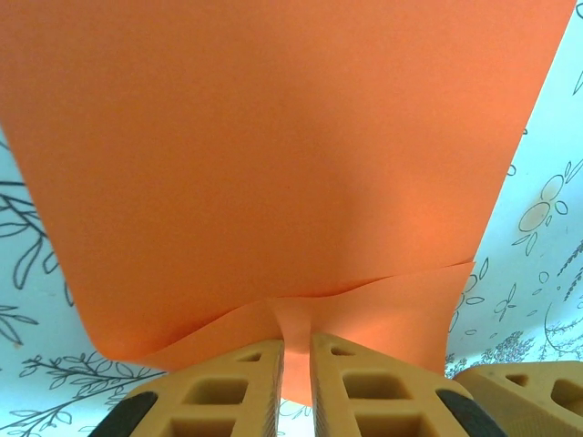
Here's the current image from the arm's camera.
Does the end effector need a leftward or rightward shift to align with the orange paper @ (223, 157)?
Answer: Left.
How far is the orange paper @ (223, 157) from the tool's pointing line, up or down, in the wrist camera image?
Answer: Up by 5.5 cm.
